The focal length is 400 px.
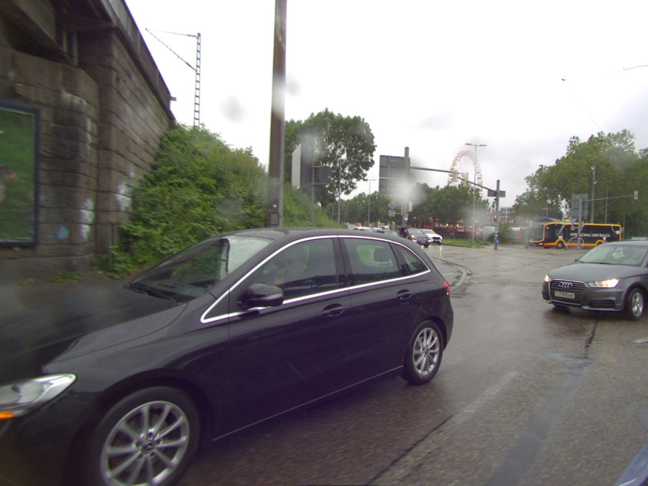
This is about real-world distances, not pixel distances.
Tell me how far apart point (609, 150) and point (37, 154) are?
231 ft

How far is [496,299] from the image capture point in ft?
30.5

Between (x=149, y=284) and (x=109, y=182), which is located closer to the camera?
(x=149, y=284)

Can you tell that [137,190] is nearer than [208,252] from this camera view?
No

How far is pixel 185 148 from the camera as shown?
16994 millimetres

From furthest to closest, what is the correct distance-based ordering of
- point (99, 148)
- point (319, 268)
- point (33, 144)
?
point (99, 148), point (33, 144), point (319, 268)

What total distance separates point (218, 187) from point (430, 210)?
65.2 m

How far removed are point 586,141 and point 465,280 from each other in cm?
6338

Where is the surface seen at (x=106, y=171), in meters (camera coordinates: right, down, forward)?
(-5.55, -1.75, 10.50)

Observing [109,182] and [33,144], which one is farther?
[109,182]

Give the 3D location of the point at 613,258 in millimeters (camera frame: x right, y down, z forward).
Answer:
(5841, 308, 7855)

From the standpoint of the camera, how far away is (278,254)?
2.94 metres

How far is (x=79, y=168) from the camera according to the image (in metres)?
9.36

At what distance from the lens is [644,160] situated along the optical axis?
5539 centimetres

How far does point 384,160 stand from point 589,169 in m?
49.3

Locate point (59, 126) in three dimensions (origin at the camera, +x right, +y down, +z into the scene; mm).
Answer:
(-5793, -2464, 9055)

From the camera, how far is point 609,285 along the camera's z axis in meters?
6.96

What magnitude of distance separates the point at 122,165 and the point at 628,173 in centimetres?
7414

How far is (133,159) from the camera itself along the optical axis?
12.7 metres

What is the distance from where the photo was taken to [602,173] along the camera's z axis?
204ft

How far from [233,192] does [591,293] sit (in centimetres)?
1137

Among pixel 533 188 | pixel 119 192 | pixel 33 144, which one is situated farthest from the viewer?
pixel 533 188

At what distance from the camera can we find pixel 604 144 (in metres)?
58.1
